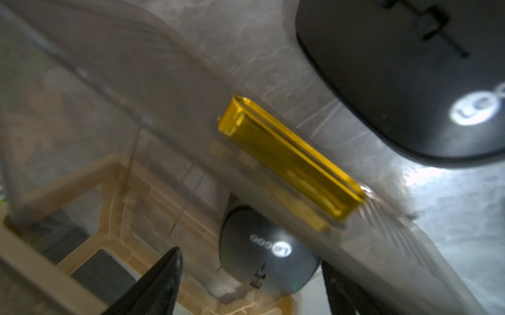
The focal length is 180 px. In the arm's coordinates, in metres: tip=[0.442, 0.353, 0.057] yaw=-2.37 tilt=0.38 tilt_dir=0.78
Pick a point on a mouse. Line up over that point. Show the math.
Mouse: at (407, 60)
Spot straight below the gripper: (275, 201)
Error right in the picture ≈ 0.045 m
Error up in the picture ≈ 0.089 m
Picture right, in the arm's axes = (cos(yaw), sin(yaw)) = (cos(-2.37), sin(-2.37)) = (-0.717, -0.697)
Picture up, in the arm's axes = (-sin(yaw), cos(yaw)) = (0.697, -0.717)
Move = error right × picture right + error up × picture up = 0.045 × (-0.717, -0.697) + 0.089 × (0.697, -0.717) = (0.030, -0.095) m
Goal = tip + move = (0.442, 0.353) + (0.030, -0.095) = (0.472, 0.258) m
Distance to move = √(0.030² + (-0.095)²) = 0.100 m
Lined up before the move (within 0.02 m)? 0.100 ≥ 0.02, so no
